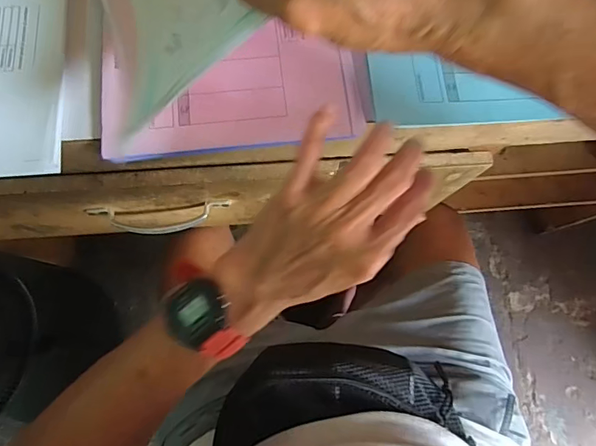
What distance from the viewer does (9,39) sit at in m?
0.38

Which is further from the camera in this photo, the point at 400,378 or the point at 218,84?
the point at 400,378

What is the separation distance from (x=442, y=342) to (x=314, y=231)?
0.35 metres

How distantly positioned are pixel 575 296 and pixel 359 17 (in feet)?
4.21

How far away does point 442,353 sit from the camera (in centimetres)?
54.7

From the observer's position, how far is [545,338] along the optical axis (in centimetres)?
121.1

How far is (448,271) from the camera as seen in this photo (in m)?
0.64

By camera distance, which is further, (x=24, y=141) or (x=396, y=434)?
(x=396, y=434)

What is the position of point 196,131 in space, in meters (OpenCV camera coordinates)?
(-0.090, -0.081, 0.381)

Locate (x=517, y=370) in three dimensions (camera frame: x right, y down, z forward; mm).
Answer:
(540, 359, 1183)

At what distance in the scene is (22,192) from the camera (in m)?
0.45

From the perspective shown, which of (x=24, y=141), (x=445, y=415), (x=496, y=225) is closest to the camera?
(x=24, y=141)

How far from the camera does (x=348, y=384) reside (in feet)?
1.42

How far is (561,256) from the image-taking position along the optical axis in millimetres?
1237

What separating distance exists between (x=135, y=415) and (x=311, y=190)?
7.38 inches

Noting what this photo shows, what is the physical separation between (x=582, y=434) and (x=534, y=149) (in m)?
0.85

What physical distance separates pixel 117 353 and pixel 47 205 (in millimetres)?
309

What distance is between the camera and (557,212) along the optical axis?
1.17 m

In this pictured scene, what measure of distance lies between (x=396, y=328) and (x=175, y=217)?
327 millimetres

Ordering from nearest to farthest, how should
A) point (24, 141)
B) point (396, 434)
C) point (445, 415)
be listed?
point (24, 141), point (396, 434), point (445, 415)

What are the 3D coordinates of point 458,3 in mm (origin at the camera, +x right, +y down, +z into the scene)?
(76, -105, 208)

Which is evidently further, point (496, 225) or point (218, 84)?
point (496, 225)

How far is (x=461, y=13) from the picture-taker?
21.0cm
